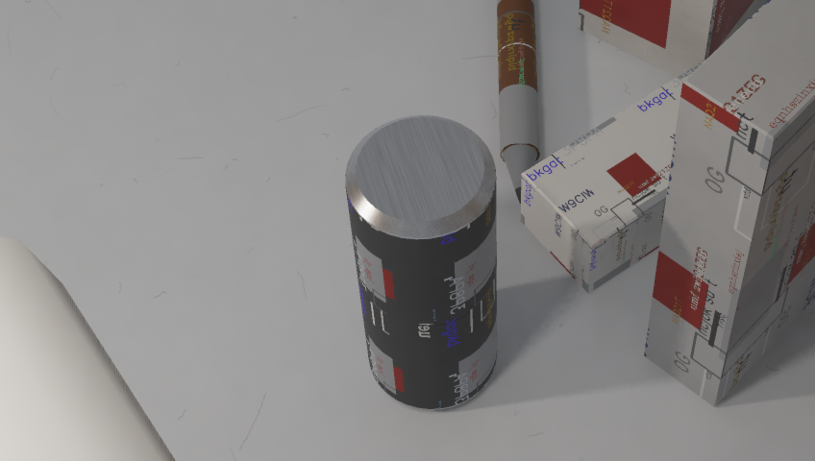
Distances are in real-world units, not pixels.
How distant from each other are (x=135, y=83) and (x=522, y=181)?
0.199 m

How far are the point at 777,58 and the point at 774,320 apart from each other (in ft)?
0.514

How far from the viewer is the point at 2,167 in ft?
2.506

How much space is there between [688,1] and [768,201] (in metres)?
0.188

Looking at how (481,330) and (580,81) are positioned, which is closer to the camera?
(481,330)

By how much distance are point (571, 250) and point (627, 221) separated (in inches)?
1.12

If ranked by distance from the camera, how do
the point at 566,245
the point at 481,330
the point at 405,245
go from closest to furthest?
the point at 405,245 → the point at 481,330 → the point at 566,245

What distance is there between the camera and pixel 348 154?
759 millimetres

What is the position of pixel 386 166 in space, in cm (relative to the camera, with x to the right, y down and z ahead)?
(-0.7, -2.2, 58.8)

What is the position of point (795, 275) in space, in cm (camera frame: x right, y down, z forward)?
(15.1, 1.7, 65.5)

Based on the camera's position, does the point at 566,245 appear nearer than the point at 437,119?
No

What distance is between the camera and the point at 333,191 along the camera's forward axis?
74.8 centimetres

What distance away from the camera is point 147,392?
69.6 centimetres

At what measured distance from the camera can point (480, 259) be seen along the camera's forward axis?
604 millimetres

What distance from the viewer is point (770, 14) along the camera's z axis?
1.830ft

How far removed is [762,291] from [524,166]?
0.142 metres

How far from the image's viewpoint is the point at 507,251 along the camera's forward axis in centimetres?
72.6

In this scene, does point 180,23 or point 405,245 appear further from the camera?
point 180,23

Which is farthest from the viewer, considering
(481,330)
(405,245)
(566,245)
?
(566,245)

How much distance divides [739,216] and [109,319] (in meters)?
0.283

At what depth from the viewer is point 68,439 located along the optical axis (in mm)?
305

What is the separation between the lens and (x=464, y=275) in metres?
0.604

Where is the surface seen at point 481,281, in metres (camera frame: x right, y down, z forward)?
(0.027, 0.019, 0.618)
